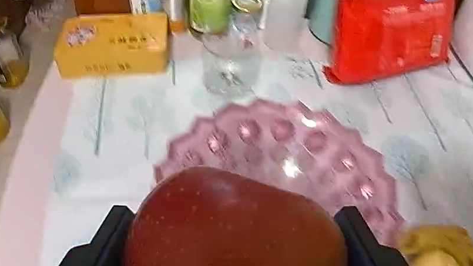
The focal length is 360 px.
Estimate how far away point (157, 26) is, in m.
0.570
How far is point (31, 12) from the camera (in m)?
1.749
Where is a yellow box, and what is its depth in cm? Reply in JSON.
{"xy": [102, 44], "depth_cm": 53.6}
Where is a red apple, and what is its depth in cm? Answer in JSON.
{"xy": [232, 264], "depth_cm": 7.3}
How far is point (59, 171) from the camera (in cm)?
44.2
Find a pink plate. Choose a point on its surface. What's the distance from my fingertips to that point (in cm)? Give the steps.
Where the fingertips would meet: at (228, 214), depth ≈ 13.1 cm
Pink plate: at (291, 147), depth ≈ 45.8 cm
Forward = object depth - fingertip depth = 45.8 - 13.1 = 32.7 cm
Right of the fingertips ≈ 8.0 cm
Down from the fingertips ≈ 0.0 cm
Distance = √(forward² + right² + down²) = √(32.7² + 8.0² + 0.0²) = 33.7 cm
